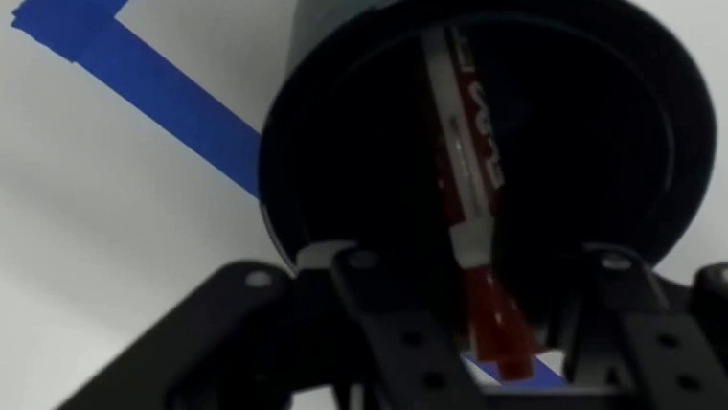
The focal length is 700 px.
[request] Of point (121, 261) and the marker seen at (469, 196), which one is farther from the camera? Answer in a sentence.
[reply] Comparing how far the marker seen at (469, 196) and point (121, 261) are from the camera, the farther is point (121, 261).
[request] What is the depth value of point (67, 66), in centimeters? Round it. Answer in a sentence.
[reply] The estimated depth of point (67, 66) from the camera is 24 cm.
